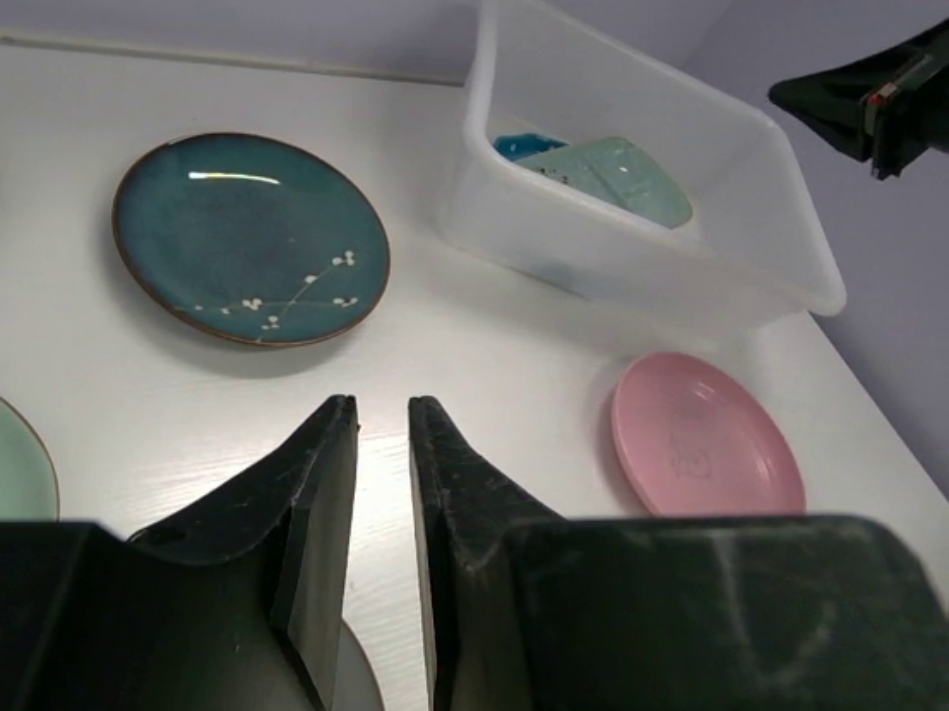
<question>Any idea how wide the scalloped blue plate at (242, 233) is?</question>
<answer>209 mm.</answer>
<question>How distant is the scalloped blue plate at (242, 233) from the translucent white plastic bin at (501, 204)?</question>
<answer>211 mm.</answer>
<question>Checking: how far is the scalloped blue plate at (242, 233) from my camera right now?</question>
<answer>530 mm.</answer>
